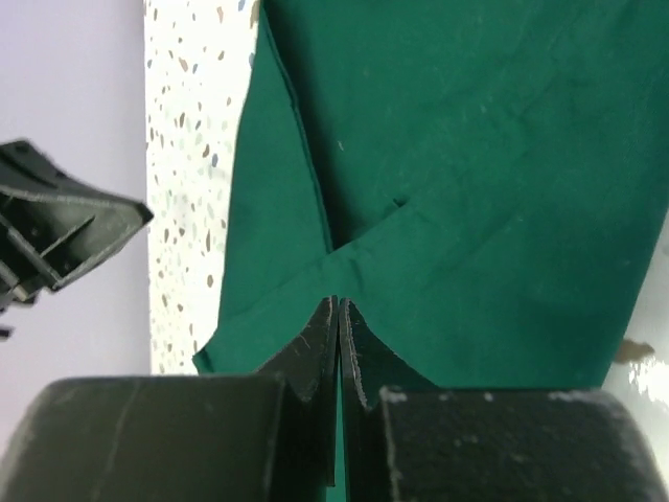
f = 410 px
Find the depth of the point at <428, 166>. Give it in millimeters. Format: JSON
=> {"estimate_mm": 225}
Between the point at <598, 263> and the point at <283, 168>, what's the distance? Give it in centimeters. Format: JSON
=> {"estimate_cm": 21.0}
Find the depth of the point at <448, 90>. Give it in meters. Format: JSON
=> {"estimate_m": 0.207}
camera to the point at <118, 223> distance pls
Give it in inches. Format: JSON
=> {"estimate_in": 10.4}
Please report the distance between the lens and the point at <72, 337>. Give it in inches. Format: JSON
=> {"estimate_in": 25.0}
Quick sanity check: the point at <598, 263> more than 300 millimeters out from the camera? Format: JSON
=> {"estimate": false}
